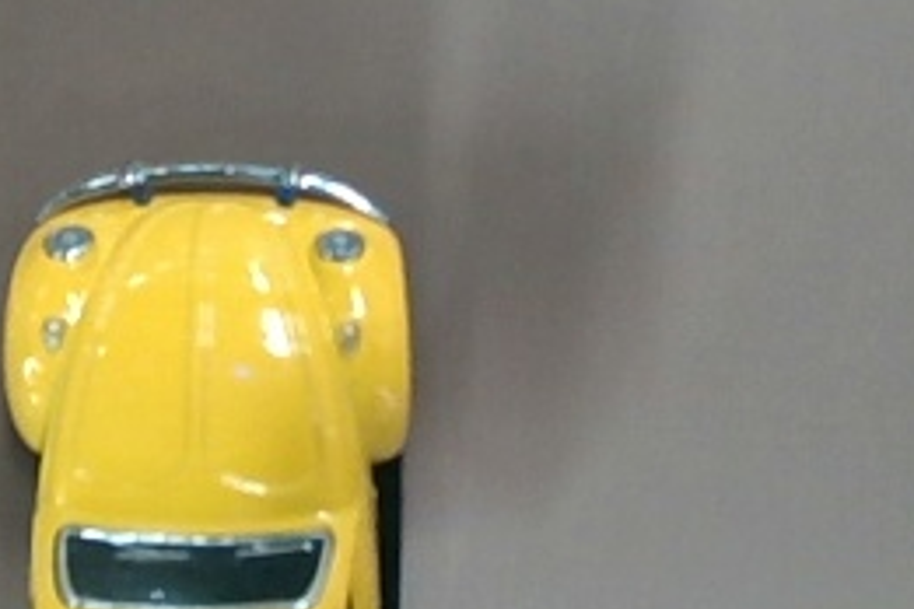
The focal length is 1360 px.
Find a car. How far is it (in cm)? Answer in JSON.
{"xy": [208, 607], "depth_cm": 14.1}
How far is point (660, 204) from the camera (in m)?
0.17
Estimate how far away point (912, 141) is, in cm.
16.6
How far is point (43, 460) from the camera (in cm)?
14.8
